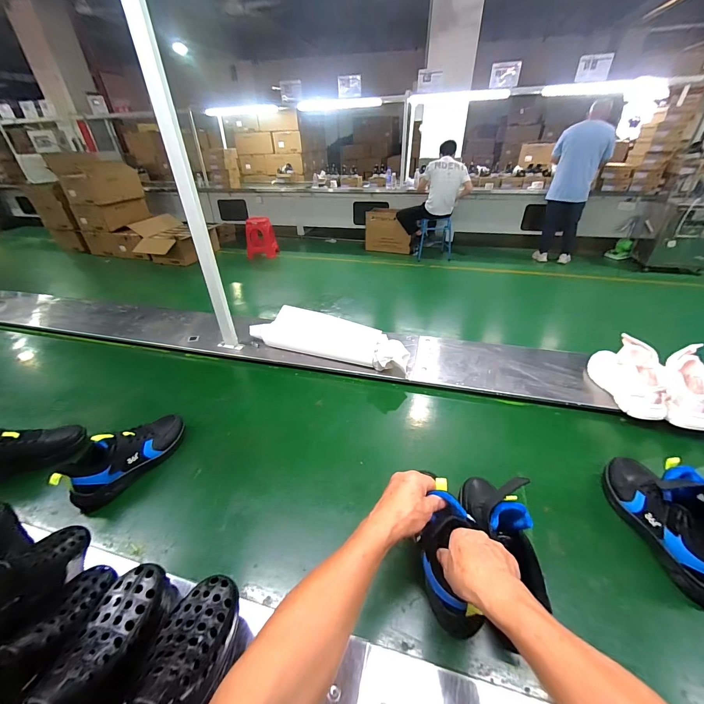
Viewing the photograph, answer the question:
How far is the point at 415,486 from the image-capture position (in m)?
0.446

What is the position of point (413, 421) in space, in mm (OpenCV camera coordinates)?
(151, 171, 764)

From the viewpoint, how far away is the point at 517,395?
827 mm

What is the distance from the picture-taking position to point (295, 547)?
0.545m

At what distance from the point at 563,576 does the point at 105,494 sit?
857 millimetres

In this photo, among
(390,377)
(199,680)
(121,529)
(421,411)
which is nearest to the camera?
(199,680)

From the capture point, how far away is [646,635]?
1.465ft

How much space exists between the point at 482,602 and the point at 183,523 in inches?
21.24

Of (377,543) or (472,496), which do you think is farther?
(472,496)

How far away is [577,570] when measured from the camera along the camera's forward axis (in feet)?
1.719

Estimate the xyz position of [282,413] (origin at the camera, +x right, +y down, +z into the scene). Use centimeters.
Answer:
(-18.4, 16.3, 82.2)

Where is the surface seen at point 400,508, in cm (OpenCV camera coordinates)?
(6.5, 21.0, 41.6)

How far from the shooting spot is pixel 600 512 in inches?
23.45

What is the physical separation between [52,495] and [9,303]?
103.1cm

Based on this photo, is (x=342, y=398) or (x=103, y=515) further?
(x=342, y=398)

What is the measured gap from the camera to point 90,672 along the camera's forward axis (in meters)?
0.310

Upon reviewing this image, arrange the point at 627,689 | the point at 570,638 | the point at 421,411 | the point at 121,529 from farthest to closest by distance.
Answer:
the point at 421,411 → the point at 121,529 → the point at 570,638 → the point at 627,689

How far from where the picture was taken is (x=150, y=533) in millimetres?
575

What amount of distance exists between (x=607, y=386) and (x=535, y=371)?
16.7 cm

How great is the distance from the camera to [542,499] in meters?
0.611

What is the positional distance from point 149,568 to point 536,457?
73.1 cm

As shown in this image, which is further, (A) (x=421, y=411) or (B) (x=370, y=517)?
(A) (x=421, y=411)

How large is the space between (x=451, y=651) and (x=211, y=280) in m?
0.929
